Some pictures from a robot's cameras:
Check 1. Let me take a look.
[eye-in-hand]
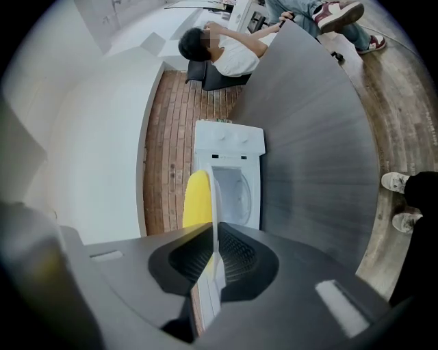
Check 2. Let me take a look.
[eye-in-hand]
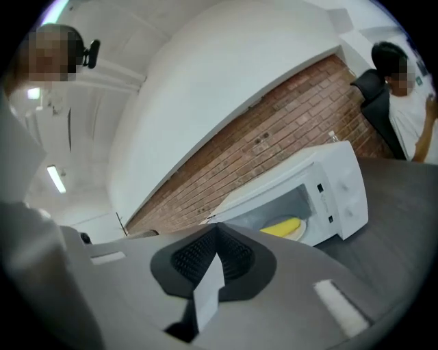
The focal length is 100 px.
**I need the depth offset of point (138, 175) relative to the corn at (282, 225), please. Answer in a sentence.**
From the viewpoint, point (138, 175) is farther than the corn at (282, 225) by approximately 34.1 in.

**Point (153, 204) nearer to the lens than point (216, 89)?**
no

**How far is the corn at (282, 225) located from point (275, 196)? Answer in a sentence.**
In the real scene, the corn at (282, 225) and point (275, 196) are separated by 6.2 in, point to point.

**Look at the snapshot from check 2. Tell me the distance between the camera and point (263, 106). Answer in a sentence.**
Point (263, 106) has a depth from the camera of 24.2 in.

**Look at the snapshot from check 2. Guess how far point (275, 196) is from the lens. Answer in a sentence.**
The camera is separated from point (275, 196) by 9.6 in.

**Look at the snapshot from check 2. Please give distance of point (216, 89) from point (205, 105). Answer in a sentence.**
Going straight from point (216, 89) to point (205, 105) covers 5.4 in.

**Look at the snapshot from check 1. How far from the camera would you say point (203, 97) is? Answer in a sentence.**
The camera sees point (203, 97) at a depth of 32.2 in.

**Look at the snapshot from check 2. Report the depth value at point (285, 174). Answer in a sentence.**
Point (285, 174) appears at a camera distance of 9.4 in.

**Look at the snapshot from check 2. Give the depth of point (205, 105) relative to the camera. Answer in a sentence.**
The camera's distance to point (205, 105) comes out to 25.6 in.

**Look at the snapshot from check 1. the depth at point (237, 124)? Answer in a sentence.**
The z-distance from the camera to point (237, 124) is 23.5 in.

